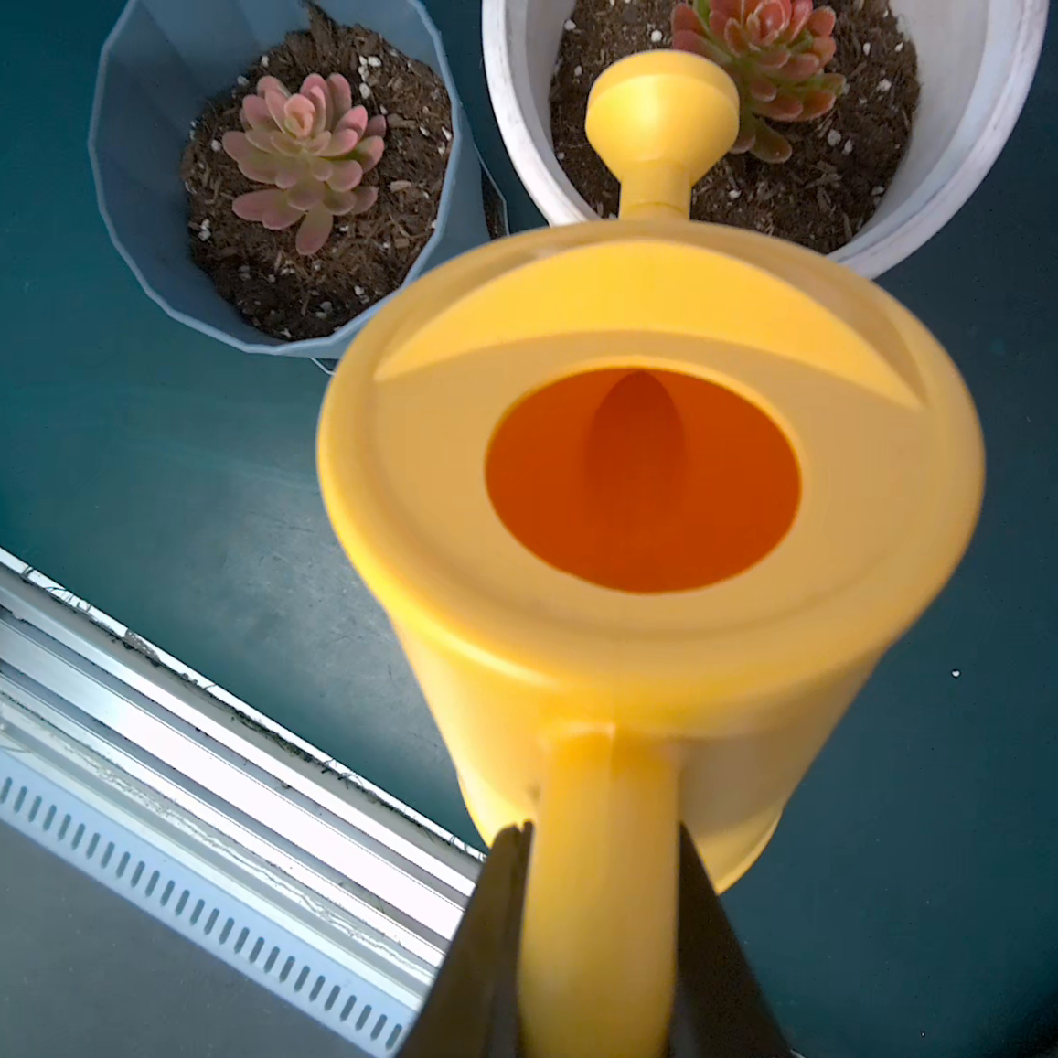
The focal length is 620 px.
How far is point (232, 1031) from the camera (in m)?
0.396
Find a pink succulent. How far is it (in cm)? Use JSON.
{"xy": [307, 146], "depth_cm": 23.8}
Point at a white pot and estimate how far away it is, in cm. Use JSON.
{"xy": [978, 39], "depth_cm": 19.8}
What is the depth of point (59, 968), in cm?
40.3
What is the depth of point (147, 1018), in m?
0.401
